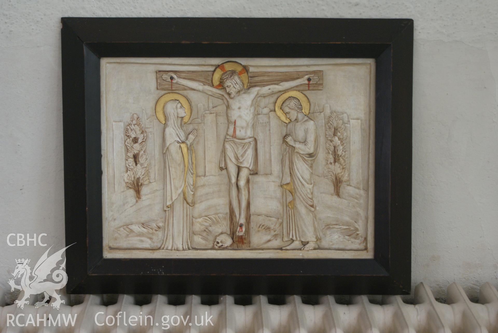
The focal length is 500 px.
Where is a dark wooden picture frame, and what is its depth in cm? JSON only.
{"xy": [238, 44], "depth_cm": 86.0}
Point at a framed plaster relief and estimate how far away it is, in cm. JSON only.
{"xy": [238, 155], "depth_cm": 88.6}
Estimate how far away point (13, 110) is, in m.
0.899
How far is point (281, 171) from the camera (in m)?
0.894
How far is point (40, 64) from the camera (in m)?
0.893
